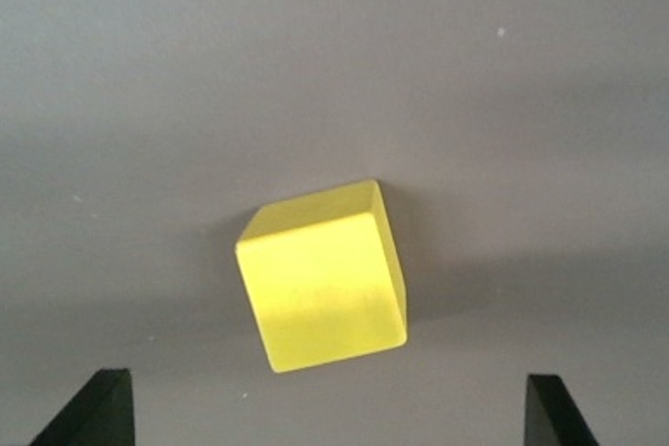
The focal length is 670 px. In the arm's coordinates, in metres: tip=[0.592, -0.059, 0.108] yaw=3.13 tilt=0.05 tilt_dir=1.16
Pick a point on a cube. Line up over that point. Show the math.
Cube: pixel (322, 277)
Spot straight below the gripper: (349, 295)
Offset right in the picture ≈ -0.009 m
Offset up in the picture ≈ 0.006 m
Picture right, in the arm's axes = (cos(yaw), sin(yaw)) = (cos(3.13), sin(3.13)) = (-1.000, 0.012)
Picture up, in the arm's axes = (-sin(yaw), cos(yaw)) = (-0.012, -1.000)
Move = offset right × picture right + offset up × picture up = -0.009 × (-1.000, 0.012) + 0.006 × (-0.012, -1.000) = (0.009, -0.006) m
Goal = tip + move = (0.592, -0.059) + (0.009, -0.006) = (0.601, -0.065) m
Length of the move = √(0.009² + (-0.006)²) = 0.011 m
Lined up already (within 0.02 m)? 0.011 < 0.02, so yes
